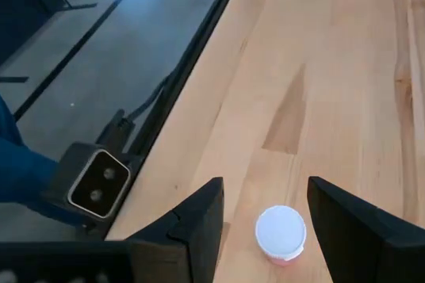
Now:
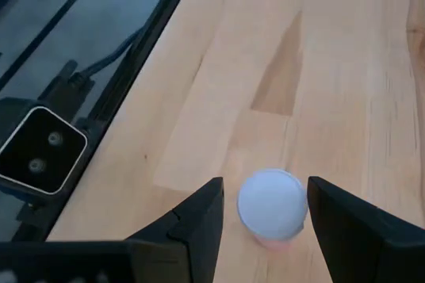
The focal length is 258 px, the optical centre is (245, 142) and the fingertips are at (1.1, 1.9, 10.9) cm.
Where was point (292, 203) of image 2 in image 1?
[296, 231]
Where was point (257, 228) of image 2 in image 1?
[269, 249]
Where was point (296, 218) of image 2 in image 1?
[299, 242]
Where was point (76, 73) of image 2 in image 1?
[123, 119]
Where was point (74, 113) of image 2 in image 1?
[120, 151]
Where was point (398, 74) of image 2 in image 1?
[386, 119]
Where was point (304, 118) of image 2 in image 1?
[307, 157]
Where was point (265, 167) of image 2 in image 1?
[274, 199]
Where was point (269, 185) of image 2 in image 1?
[278, 218]
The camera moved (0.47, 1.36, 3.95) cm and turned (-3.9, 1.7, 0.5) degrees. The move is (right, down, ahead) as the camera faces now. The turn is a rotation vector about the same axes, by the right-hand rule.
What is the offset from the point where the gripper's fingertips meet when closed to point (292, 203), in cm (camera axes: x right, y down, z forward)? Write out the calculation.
In image 1: (296, 231)
Lens distortion: small
With the camera's turn undone = (296, 231) rotated by (3.9, -1.7, -0.5) degrees = (288, 211)
Parallax in y = 211 - 203 = 8 px, too small to triangulate
Estimated depth: about 9.6 cm
Right of the camera = (x - centre x) * depth / focal length = (292 - 245) * 9.6 / 258 = 1.7 cm
Down from the camera = (y - centre y) * depth / focal length = (203 - 142) * 9.6 / 258 = 2.3 cm
Offset = (right, down, depth) - fingertips = (1.7, 2.3, 9.6) - (1.1, 1.9, 10.9) = (0.6, 0.4, -1.3) cm
Is that point where the fingertips would close? yes
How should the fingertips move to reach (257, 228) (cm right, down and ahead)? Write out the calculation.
In image 1: (269, 249)
Lens distortion: small
With the camera's turn undone = (269, 249) rotated by (3.9, -1.7, -0.5) degrees = (262, 229)
Parallax in x = 262 - 257 = 5 px, too small to triangulate
Estimated depth: about 9.3 cm
Right of the camera = (x - centre x) * depth / focal length = (257 - 245) * 9.3 / 258 = 0.4 cm
Down from the camera = (y - centre y) * depth / focal length = (228 - 142) * 9.3 / 258 = 3.1 cm
Offset = (right, down, depth) - fingertips = (0.4, 3.1, 9.3) - (1.1, 1.9, 10.9) = (-0.7, 1.2, -1.6) cm
Is that point where the fingertips would close? yes
